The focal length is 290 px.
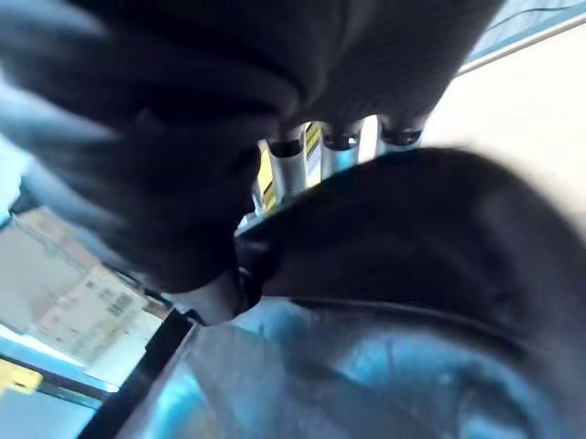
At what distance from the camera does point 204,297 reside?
0.127 metres

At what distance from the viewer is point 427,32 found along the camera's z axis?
0.075m

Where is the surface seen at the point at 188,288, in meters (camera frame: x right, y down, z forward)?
(-0.037, 0.022, 0.118)

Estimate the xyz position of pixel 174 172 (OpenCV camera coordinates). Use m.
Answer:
(-0.026, -0.015, 0.073)

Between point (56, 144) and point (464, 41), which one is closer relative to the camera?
point (56, 144)

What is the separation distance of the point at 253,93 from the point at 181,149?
0.021 m

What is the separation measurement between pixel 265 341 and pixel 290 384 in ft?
0.095

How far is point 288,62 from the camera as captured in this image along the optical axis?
65 millimetres

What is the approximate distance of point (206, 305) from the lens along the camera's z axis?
13.1 cm

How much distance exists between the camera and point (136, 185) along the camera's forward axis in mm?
72

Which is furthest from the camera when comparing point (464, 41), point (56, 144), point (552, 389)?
point (552, 389)

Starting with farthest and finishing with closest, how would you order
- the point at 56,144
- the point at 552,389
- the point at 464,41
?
the point at 552,389
the point at 464,41
the point at 56,144

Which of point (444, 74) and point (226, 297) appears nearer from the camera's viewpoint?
point (444, 74)

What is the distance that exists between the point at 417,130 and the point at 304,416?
14.7 centimetres

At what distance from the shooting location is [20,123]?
0.061 meters

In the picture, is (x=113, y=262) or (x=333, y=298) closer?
(x=113, y=262)

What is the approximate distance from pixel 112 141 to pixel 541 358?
174 millimetres

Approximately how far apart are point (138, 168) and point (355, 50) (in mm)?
62

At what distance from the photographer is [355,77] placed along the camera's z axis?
8.3 centimetres

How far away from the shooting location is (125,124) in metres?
0.060

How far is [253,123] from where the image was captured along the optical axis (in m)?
0.073

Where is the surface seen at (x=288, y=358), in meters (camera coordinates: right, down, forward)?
(0.006, 0.068, 0.157)

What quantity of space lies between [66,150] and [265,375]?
0.143 meters
